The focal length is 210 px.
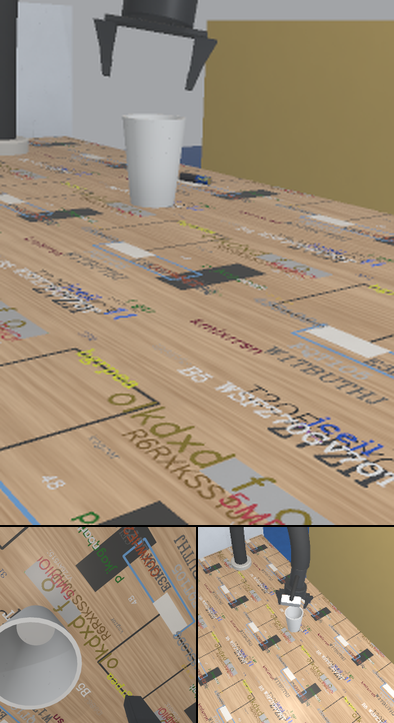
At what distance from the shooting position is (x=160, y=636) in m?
0.25

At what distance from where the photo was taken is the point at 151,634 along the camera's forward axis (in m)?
0.25

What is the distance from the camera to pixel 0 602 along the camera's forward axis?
19.6 centimetres

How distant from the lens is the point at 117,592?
224mm

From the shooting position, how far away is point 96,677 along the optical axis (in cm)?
24.7

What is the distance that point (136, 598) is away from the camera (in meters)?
0.23

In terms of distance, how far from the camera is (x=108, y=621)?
231 millimetres

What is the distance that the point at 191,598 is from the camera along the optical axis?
0.814ft

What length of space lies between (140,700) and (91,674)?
0.15 m

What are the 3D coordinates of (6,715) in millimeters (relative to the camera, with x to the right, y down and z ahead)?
(-107, 106, 231)

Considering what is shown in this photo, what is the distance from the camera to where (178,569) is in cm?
23.4

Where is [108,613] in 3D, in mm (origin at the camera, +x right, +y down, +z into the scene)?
(11, -12, 228)

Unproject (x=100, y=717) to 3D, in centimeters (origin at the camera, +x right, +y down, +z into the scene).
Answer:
(0.2, 11.7, 26.4)
